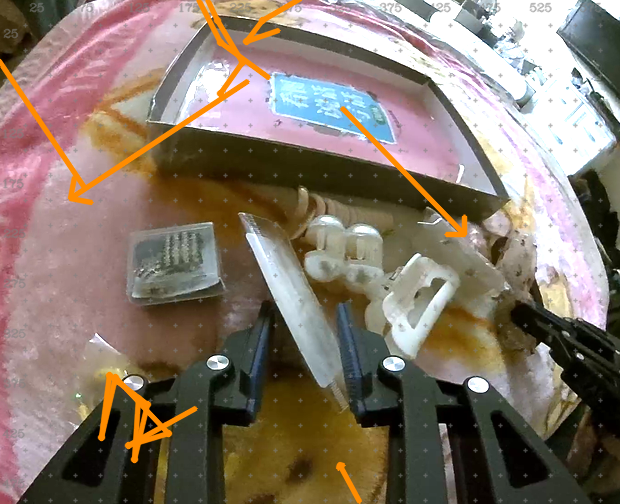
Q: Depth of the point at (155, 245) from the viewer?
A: 11.1 cm
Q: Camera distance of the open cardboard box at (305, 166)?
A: 16.1 cm
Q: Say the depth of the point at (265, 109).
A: 20.9 cm
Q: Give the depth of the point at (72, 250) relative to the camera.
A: 11.3 cm
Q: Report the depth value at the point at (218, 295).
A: 13.1 cm
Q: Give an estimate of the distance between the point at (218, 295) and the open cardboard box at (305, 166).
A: 8.8 cm
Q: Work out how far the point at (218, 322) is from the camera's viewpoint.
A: 12.5 cm
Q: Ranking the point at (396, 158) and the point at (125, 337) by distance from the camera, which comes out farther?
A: The point at (396, 158)
